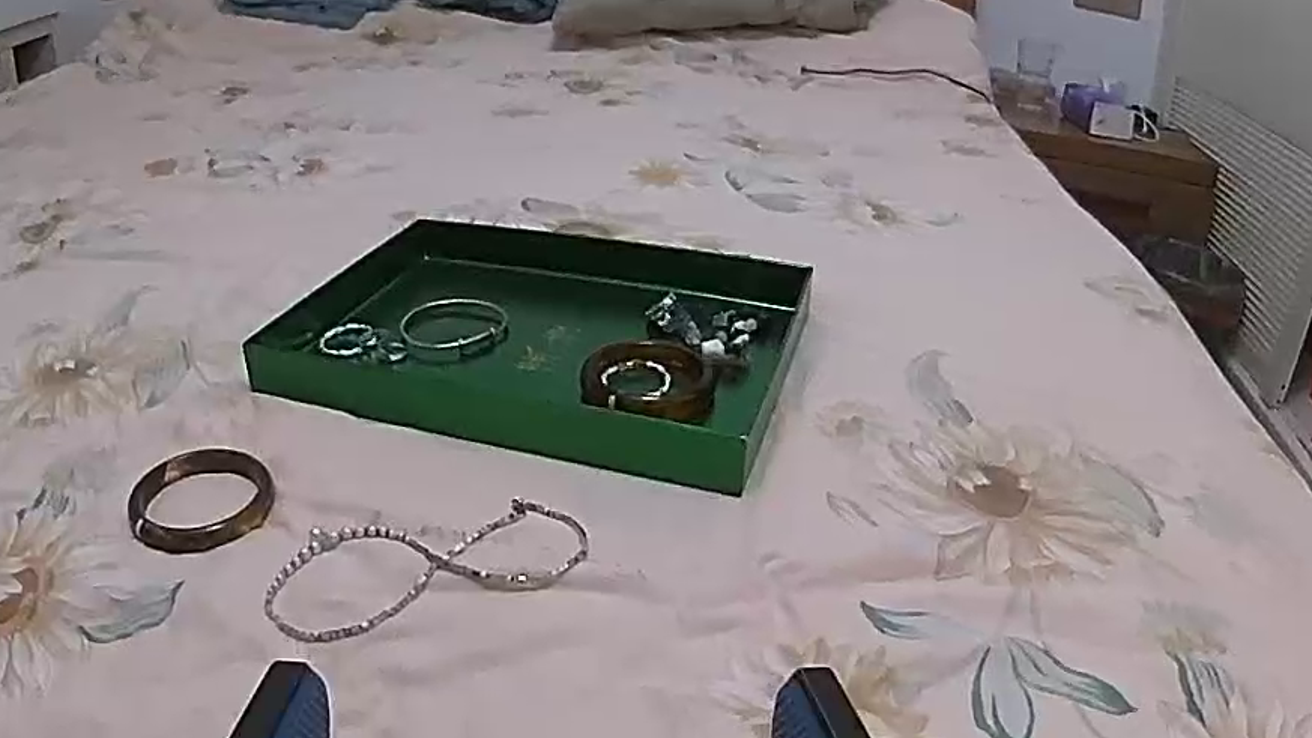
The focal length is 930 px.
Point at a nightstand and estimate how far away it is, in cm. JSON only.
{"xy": [1133, 184], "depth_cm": 144.7}
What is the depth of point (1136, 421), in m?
0.476
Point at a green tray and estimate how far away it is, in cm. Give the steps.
Pixel: (574, 292)
Edge pixels: (314, 290), (780, 383)
Span in pixels = √((780 − 314)² + (383 − 290)²) = 475 px
Actual span ≈ 30.8 cm
Depth = focal length × actual span / span in pixels = 930 × 30.8 / 475 = 60.3 cm
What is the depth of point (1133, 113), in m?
1.451
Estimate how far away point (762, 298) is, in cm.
61.4
